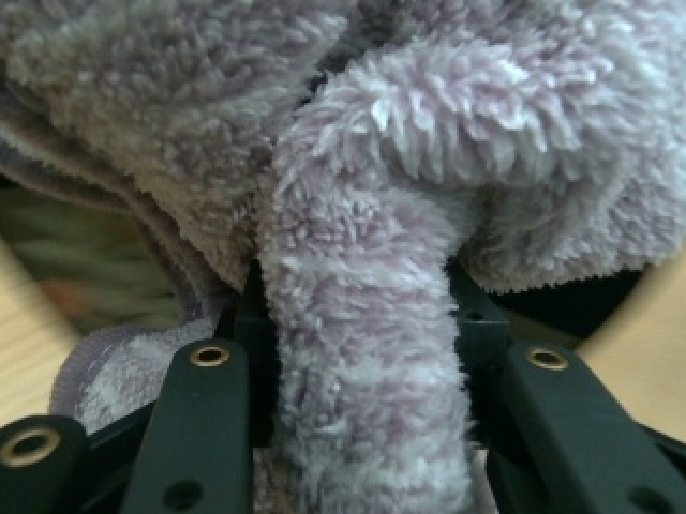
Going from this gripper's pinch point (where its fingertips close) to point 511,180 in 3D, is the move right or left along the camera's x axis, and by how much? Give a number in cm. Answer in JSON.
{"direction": "right", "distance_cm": 2.4}

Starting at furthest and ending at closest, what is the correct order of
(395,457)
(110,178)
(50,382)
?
(50,382)
(110,178)
(395,457)

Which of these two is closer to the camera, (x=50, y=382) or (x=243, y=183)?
(x=243, y=183)

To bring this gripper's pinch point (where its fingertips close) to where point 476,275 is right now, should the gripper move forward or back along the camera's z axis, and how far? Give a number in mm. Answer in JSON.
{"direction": "back", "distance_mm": 21}

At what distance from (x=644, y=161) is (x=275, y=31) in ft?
0.19

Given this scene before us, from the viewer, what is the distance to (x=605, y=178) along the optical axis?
6.9 centimetres

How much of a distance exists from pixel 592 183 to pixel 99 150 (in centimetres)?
8.3

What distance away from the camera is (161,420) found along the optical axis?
58 millimetres

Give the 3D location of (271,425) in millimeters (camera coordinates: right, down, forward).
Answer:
(-12, 29, 78)

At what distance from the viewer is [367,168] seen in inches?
2.72

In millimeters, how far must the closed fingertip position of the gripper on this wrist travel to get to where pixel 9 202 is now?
199

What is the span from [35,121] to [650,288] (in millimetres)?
276

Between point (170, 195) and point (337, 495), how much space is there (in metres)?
0.06

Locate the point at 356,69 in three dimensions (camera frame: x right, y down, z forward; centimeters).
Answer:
(0.2, -2.9, 7.3)

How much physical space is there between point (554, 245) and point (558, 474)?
0.120 feet

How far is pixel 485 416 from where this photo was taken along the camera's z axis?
0.256ft

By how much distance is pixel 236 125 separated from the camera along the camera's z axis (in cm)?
7.5

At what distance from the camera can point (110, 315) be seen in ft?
0.59

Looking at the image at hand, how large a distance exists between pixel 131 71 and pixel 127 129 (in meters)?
0.01

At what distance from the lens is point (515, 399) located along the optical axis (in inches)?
2.69

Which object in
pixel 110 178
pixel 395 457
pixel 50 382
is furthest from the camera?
pixel 50 382

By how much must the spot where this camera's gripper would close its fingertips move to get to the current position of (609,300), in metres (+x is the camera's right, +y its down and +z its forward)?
(0.129, 0.015, 0.125)

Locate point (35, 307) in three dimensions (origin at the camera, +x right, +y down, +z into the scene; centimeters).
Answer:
(-12.4, 2.0, 17.6)

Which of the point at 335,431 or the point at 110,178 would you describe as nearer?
the point at 335,431

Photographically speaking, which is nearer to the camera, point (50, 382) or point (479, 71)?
point (479, 71)

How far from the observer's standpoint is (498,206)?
78 mm

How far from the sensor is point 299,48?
71 millimetres
